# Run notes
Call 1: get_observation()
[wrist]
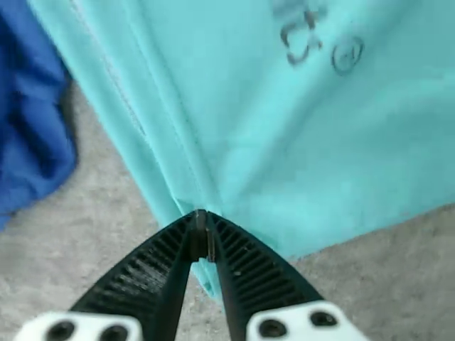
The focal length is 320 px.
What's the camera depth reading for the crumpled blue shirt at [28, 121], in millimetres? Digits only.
128
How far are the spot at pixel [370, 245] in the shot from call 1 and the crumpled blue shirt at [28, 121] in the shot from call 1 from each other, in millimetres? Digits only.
156
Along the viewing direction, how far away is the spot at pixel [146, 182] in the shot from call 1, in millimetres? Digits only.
141
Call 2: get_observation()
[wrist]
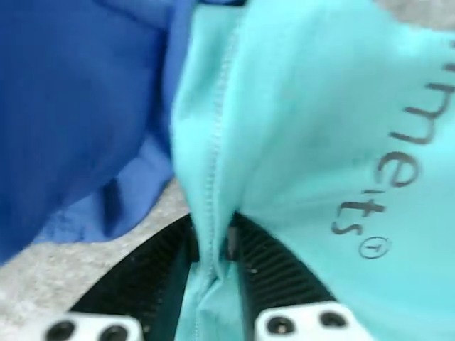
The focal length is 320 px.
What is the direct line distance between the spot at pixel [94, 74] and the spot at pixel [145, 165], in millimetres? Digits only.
37
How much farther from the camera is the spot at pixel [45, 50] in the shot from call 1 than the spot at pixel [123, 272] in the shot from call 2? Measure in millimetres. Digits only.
31
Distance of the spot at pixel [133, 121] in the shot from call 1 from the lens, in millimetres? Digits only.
132
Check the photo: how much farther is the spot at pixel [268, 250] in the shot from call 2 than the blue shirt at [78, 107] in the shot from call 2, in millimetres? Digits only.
29
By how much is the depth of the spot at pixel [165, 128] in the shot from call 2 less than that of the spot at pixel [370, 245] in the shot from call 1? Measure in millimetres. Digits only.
51
